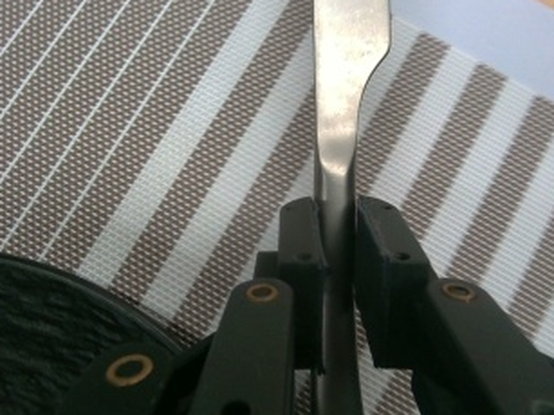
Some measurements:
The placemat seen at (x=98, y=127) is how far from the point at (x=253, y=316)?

0.098 m

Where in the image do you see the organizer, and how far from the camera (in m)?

I'd need a view that shows the organizer, and this one doesn't.

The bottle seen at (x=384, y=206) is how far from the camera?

There isn't a bottle in this view.

